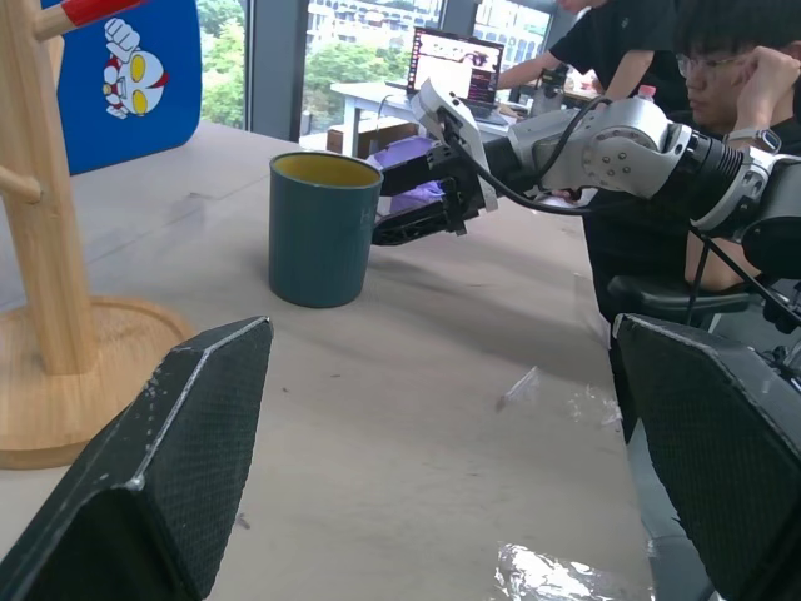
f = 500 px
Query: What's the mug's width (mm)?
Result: 68 mm
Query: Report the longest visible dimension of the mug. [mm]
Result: 109 mm
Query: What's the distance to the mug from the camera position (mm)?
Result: 313 mm
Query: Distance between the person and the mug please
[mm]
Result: 825 mm
